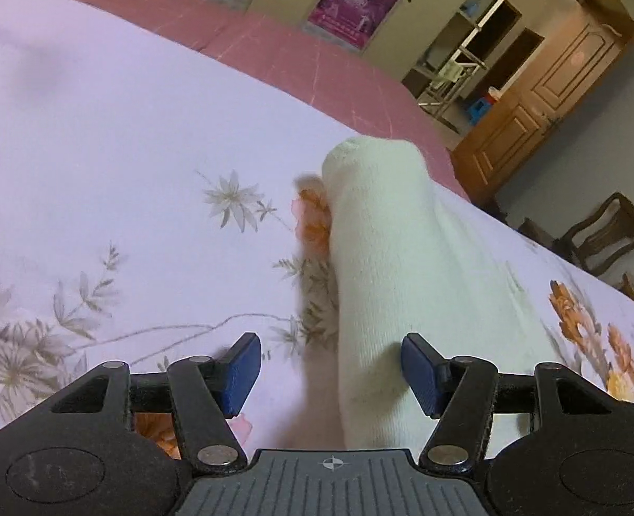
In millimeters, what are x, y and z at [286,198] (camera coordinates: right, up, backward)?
(-22, 42, -277)

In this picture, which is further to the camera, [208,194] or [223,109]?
[223,109]

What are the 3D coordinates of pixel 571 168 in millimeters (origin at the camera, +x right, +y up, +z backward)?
(1849, 648, -2380)

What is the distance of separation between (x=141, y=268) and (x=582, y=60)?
3242 mm

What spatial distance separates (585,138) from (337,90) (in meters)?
2.113

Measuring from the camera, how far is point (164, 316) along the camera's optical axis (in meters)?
0.174

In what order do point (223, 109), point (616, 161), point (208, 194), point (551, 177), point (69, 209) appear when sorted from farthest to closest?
point (551, 177), point (616, 161), point (223, 109), point (208, 194), point (69, 209)

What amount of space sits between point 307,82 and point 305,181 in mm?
1169

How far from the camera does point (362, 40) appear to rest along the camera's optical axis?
2120 mm

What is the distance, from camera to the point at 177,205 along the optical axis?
22.0cm

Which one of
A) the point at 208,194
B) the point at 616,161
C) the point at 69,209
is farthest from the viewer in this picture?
the point at 616,161

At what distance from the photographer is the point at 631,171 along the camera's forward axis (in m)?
1.926

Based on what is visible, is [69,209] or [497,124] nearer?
[69,209]

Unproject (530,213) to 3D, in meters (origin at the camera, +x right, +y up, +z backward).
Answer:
(1.611, 0.333, -2.644)

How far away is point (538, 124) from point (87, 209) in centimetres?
308.0

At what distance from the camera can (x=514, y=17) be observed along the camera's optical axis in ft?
11.390

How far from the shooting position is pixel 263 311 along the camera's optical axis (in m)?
0.208

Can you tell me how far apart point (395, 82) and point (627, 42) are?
1818 mm

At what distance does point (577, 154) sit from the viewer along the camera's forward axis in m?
2.359

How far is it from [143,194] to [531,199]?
119.39 inches

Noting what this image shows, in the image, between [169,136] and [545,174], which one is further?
[545,174]

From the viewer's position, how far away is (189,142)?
258 millimetres

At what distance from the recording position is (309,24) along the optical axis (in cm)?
203.4
